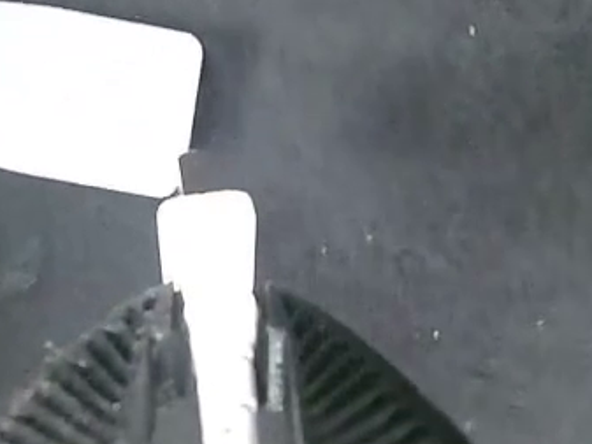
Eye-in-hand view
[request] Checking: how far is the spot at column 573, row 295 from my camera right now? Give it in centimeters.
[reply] around 19.5cm
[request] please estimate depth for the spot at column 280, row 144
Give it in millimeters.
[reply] around 173mm
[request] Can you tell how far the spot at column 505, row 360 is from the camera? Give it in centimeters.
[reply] around 20.6cm
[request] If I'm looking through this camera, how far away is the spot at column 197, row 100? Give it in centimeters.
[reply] around 16.8cm
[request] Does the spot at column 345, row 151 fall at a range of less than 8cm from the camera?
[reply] no
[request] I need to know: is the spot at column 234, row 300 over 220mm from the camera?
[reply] no
